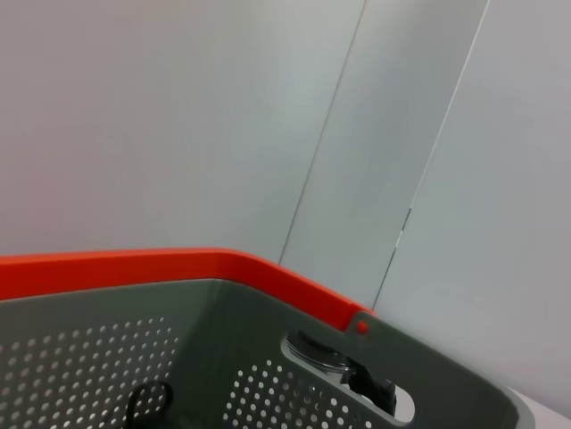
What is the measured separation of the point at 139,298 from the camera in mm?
385

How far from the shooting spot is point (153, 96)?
41.3 cm

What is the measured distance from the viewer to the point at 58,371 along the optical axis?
35.1 centimetres

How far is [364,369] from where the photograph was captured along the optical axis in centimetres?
50.2

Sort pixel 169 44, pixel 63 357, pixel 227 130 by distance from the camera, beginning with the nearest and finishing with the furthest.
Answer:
pixel 63 357 < pixel 169 44 < pixel 227 130

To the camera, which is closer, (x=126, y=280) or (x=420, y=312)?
(x=126, y=280)

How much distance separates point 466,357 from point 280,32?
677 mm

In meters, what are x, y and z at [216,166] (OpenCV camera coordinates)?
(-0.059, -0.048, 0.503)

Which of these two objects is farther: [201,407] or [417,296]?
[417,296]

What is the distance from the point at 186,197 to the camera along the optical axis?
0.487 metres

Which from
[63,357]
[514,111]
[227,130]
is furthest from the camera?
[514,111]

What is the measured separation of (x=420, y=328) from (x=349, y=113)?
481 mm

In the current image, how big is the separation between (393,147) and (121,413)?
0.553 meters

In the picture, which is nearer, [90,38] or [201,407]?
[90,38]

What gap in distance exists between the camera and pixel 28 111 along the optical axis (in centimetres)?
34.2

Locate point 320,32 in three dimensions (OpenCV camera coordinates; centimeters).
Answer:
(4.1, -18.8, 55.2)

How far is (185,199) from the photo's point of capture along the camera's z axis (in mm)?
486

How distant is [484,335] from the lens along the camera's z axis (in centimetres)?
91.9

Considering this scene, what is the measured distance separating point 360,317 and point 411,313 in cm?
61.3

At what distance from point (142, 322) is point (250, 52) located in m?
0.248

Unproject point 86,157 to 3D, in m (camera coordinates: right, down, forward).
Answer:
(-0.137, -0.043, 0.388)

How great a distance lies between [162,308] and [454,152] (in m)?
0.673

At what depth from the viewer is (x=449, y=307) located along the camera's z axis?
3.111 feet
